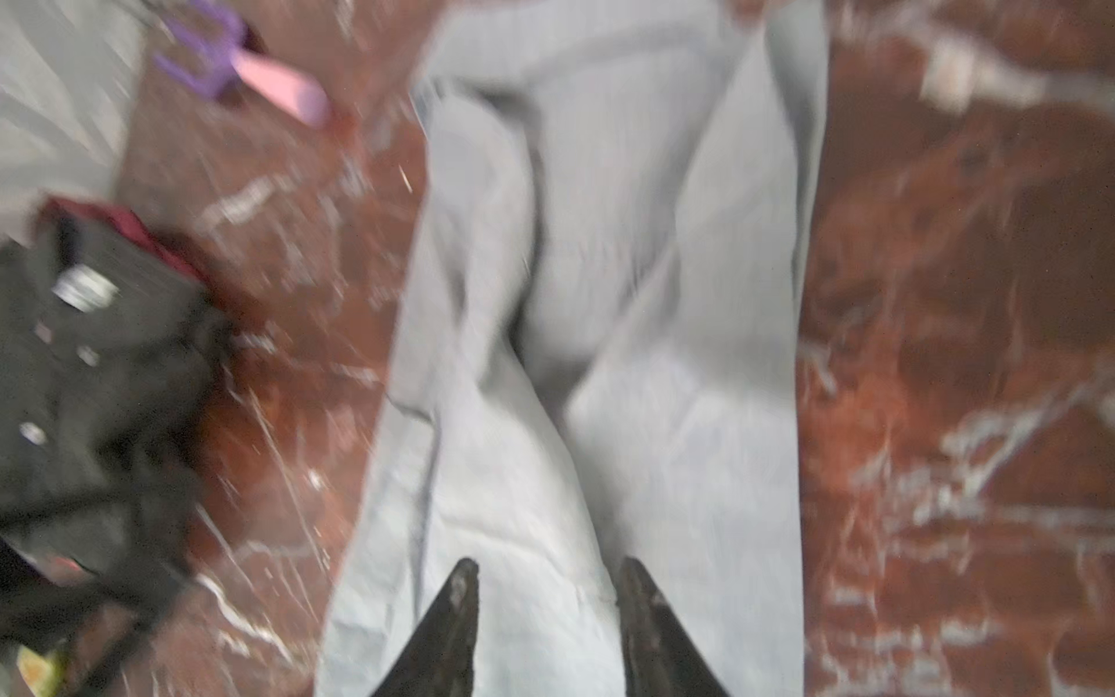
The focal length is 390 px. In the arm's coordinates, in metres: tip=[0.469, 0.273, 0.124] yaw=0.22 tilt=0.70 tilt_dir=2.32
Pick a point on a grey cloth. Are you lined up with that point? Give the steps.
Grey cloth: pixel (586, 434)
Going straight down, the gripper lands at: (625, 486)
Error right in the image ≈ -0.015 m
Error up in the image ≈ 0.025 m
Image right, in the arm's axes = (cos(yaw), sin(yaw)) = (cos(0.22), sin(0.22)) = (0.976, 0.218)
Image up, in the arm's axes = (-sin(yaw), cos(yaw)) = (-0.218, 0.976)
Move = error right · image right + error up · image up = -0.015 · (0.976, 0.218) + 0.025 · (-0.218, 0.976) = (-0.020, 0.021) m
Target = tip + move = (0.469, 0.273) + (-0.020, 0.021) = (0.449, 0.294) m
Distance to move = √((-0.020)² + 0.021²) = 0.029 m
Lined up (within 0.02 m)? 0.029 ≥ 0.02, so no
